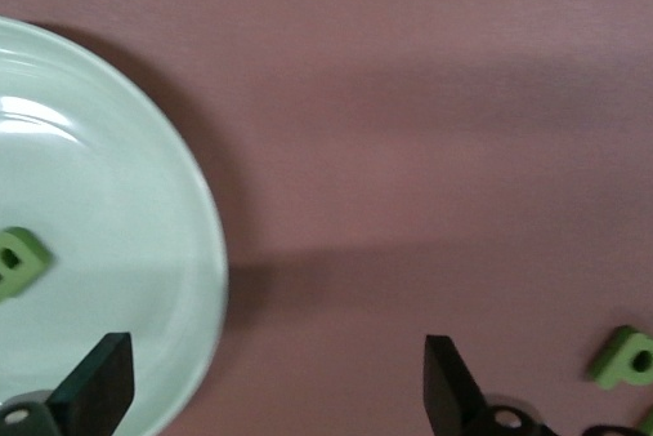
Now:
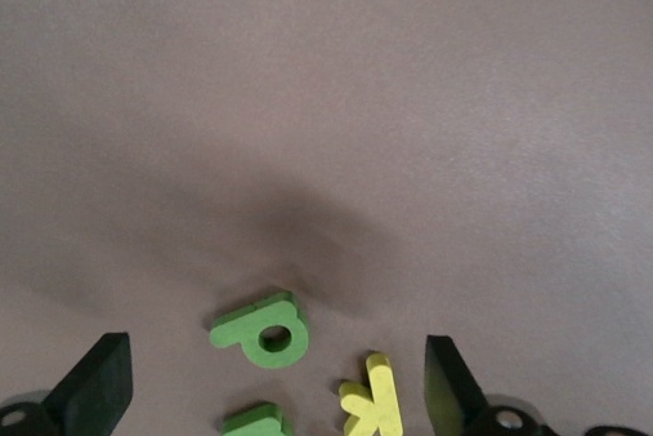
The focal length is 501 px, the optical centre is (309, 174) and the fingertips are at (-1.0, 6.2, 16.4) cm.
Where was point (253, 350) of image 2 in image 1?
[630, 376]
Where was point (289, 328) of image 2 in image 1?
[647, 349]
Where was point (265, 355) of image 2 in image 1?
[641, 375]
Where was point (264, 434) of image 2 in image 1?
out of view
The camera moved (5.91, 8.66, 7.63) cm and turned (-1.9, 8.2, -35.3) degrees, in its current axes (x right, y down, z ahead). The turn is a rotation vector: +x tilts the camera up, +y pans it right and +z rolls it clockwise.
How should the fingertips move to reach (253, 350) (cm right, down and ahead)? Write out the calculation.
Match in image 1: (630, 376)
Lens distortion: small
Corrected for the turn = (630, 376) rotated by (1.9, -8.2, 35.3) degrees = (383, 464)
Shift in x = 383 - 253 = 130 px
Pixels from centre = 383 - 309 = 74 px
Depth = (focal length × move right - pixels from centre × move ahead) / shift = (501 × 5.91 - 74 × 7.63) / 130 = (2960.91 - 564.62) / 130 = 2396.29 / 130 = 18.4 cm
Right of the camera = (x - centre x) × depth / focal length = (253 - 309) × 18.4 / 501 = -2.1 cm
Down from the camera = (y - centre y) × depth / focal length = (350 - 174) × 18.4 / 501 = 6.5 cm
Offset = (right, down, depth) - fingertips = (-2.1, 6.5, 18.4) - (-1.0, 6.2, 16.4) = (-1.1, 0.3, 2.0) cm
Would closing now pinch that exact spot? no
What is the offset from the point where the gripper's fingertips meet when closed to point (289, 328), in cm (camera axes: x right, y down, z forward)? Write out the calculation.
Match in image 1: (647, 349)
Lens distortion: small
Corrected for the turn = (647, 349) rotated by (1.9, -8.2, 35.3) degrees = (410, 451)
Shift in y = 451 - 328 = 123 px
Pixels from centre = 451 - 174 = 277 px
Depth = (focal length × move down - pixels from centre × move ahead) / shift = (501 × 8.66 - 277 × 7.63) / 123 = (4338.66 - 2113.51) / 123 = 2225.15 / 123 = 18.1 cm
Right of the camera = (x - centre x) × depth / focal length = (289 - 309) × 18.1 / 501 = -0.7 cm
Down from the camera = (y - centre y) × depth / focal length = (328 - 174) × 18.1 / 501 = 5.6 cm
Offset = (right, down, depth) - fingertips = (-0.7, 5.6, 18.1) - (-1.0, 6.2, 16.4) = (0.3, -0.6, 1.7) cm
Would closing now pinch that exact spot? no
